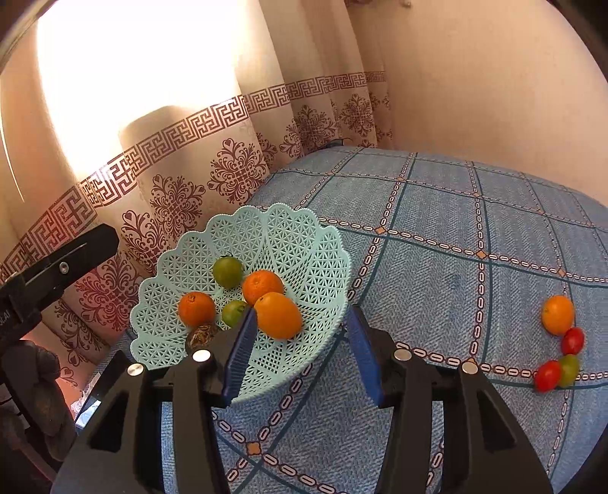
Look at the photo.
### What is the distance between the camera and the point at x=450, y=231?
The distance from the camera to the point at x=450, y=231 is 24.2 cm.

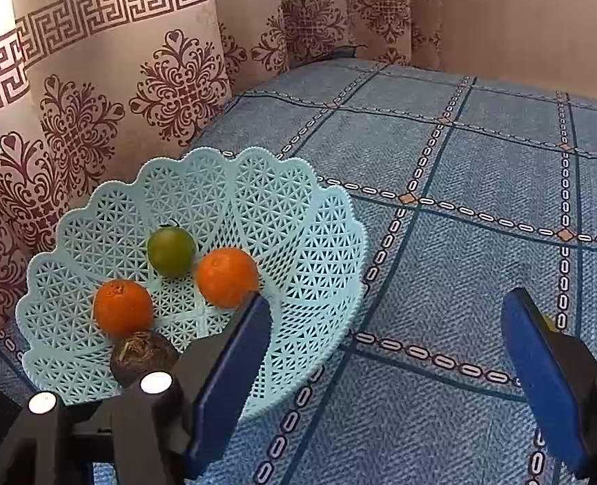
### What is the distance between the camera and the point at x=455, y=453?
The distance from the camera to the point at x=455, y=453 is 18.7 cm.

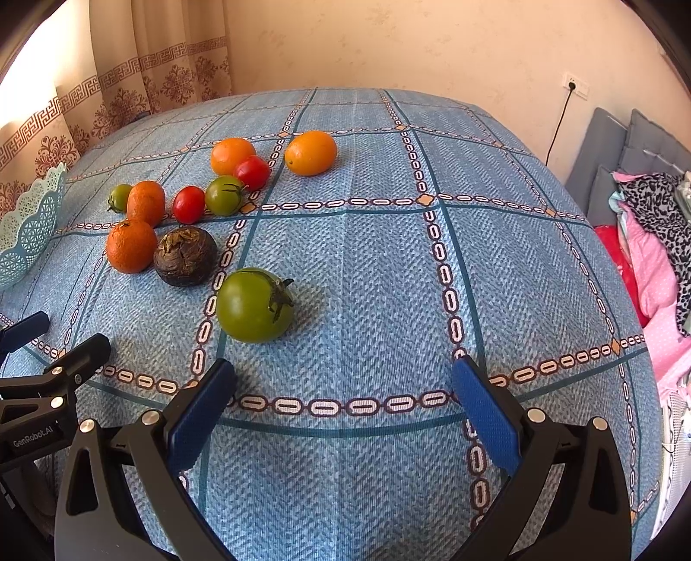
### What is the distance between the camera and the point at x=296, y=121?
The distance from the camera to the point at x=296, y=121 is 27.3 cm.

